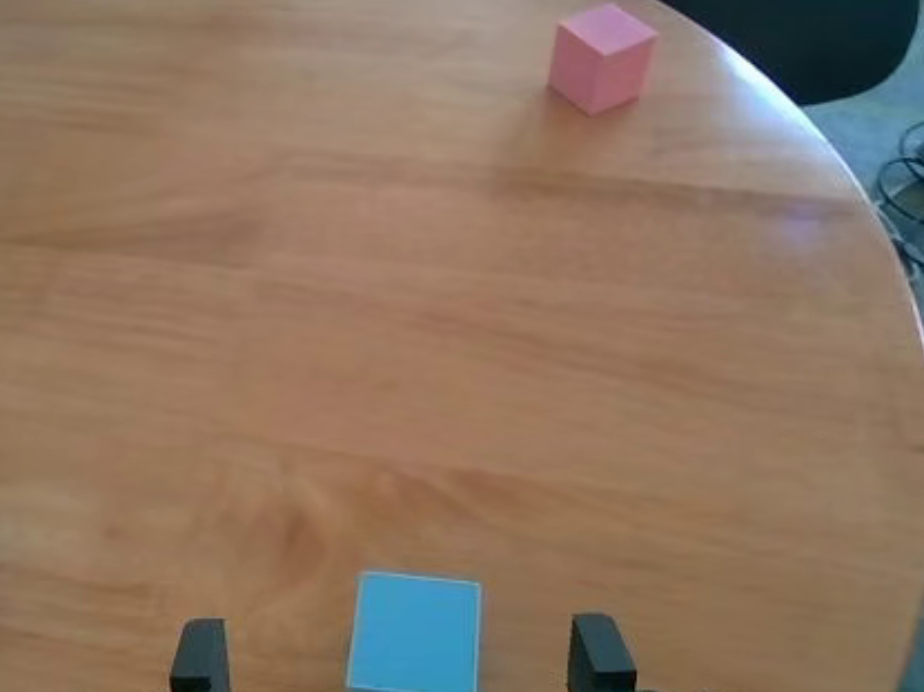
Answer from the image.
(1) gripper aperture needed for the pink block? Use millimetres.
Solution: I'd put it at 40 millimeters.
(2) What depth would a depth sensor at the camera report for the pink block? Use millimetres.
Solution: Roughly 362 millimeters.
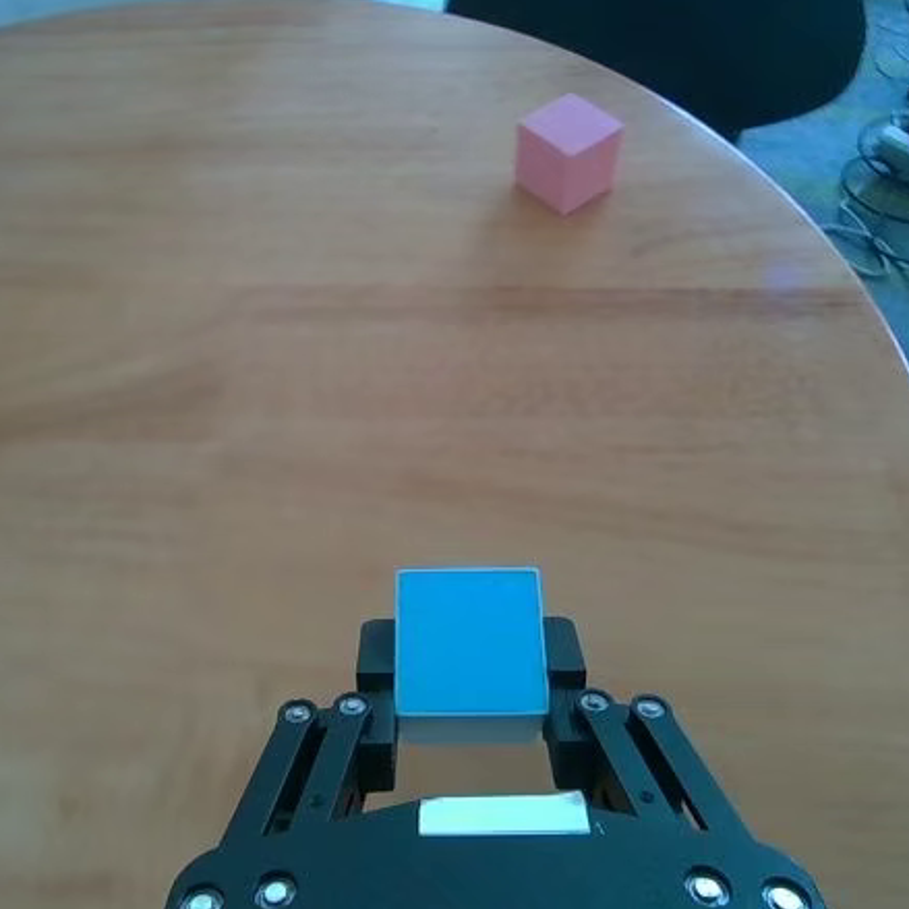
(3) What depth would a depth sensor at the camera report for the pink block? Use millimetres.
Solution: Roughly 316 millimeters.
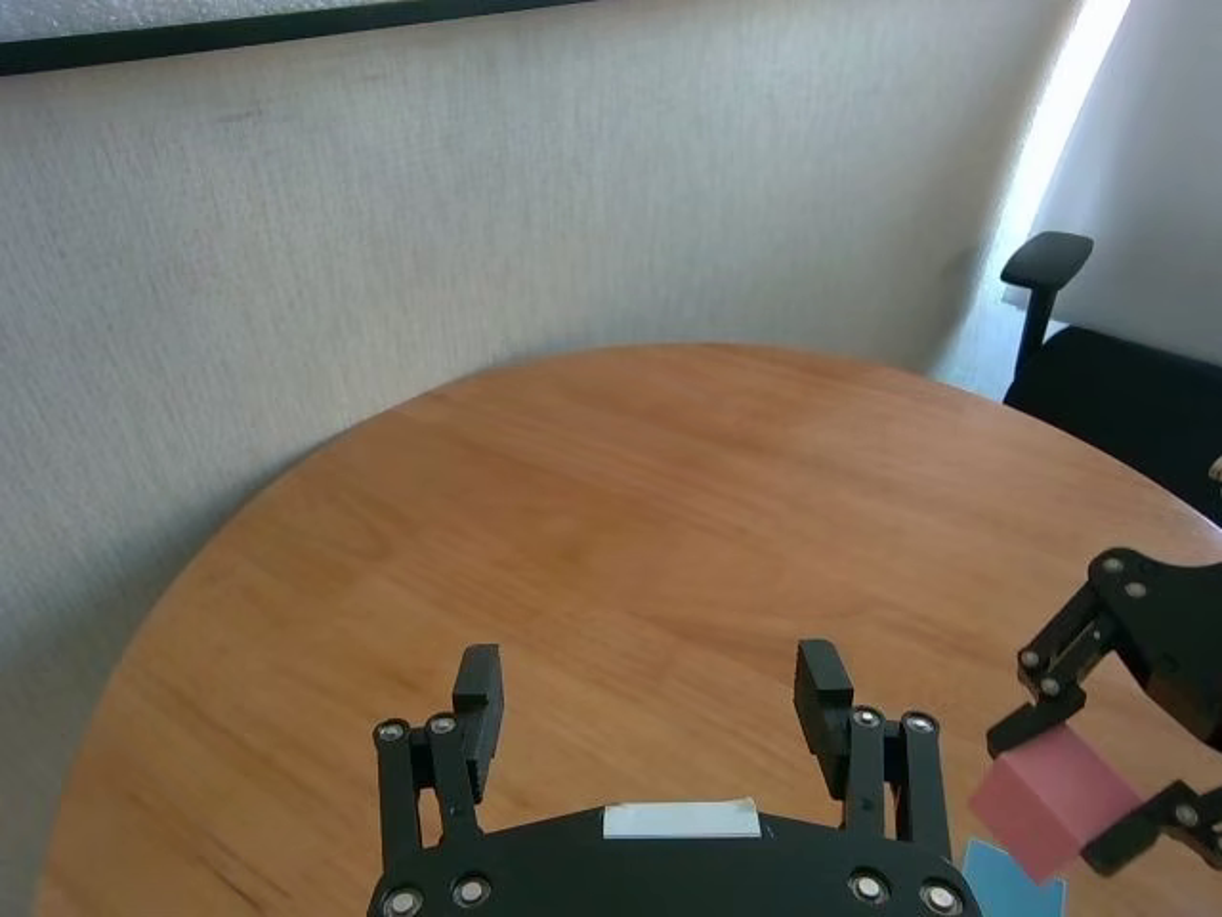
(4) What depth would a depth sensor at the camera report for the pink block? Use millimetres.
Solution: Roughly 221 millimeters.
